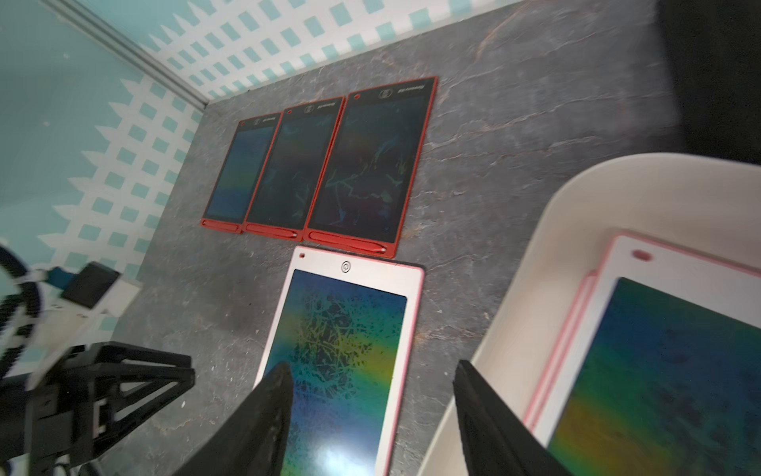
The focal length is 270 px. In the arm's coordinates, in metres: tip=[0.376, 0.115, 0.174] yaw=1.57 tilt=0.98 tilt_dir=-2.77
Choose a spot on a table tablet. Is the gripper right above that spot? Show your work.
Table tablet: pixel (342, 329)
Going straight down, the gripper lands at: (467, 370)
Offset right in the image ≈ -0.130 m
Offset up in the image ≈ 0.035 m
Image right, in the arm's axes = (cos(yaw), sin(yaw)) = (cos(1.57), sin(1.57)) = (0.001, 1.000)
Image up, in the arm's axes = (-sin(yaw), cos(yaw)) = (-1.000, 0.001)
Move = offset right × image right + offset up × image up = -0.130 × (0.001, 1.000) + 0.035 × (-1.000, 0.001) = (-0.035, -0.130) m
Goal = tip + move = (0.376, 0.115) + (-0.035, -0.130) = (0.341, -0.015) m
Length of the move = √((-0.035)² + (-0.130)²) = 0.135 m
Lined up (within 0.02 m)? 0.135 ≥ 0.02, so no
